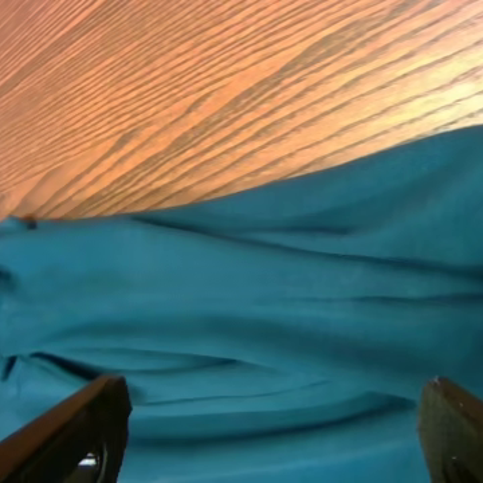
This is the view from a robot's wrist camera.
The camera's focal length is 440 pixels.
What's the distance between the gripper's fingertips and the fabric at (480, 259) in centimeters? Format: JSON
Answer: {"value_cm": 13.5}
